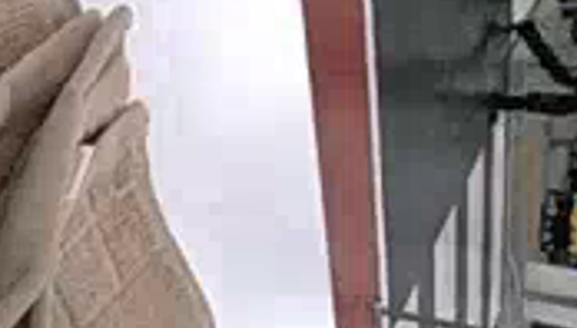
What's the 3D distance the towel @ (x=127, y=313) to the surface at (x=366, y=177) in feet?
Estimated: 10.2 ft.
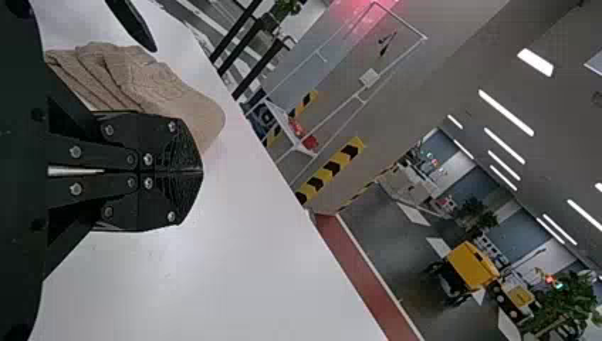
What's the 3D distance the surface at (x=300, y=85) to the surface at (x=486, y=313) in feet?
Estimated: 17.6 ft.
